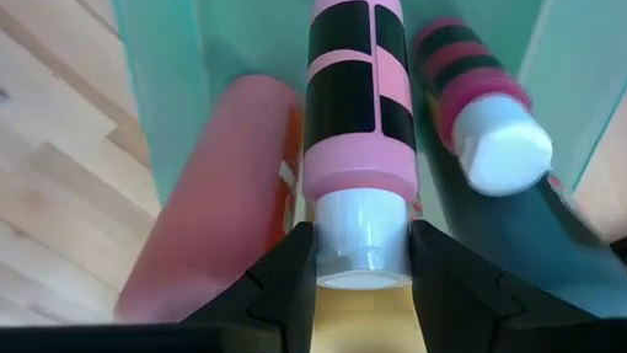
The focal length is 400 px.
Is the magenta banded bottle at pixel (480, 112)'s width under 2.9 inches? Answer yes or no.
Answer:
Yes.
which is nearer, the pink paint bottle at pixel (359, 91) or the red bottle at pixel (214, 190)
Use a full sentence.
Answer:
When the pink paint bottle at pixel (359, 91) and the red bottle at pixel (214, 190) are compared by distance to the camera, the closer is the pink paint bottle.
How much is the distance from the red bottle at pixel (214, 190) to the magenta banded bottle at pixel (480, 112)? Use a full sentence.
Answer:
The distance separating the red bottle at pixel (214, 190) and the magenta banded bottle at pixel (480, 112) is roughly 3.6 inches.
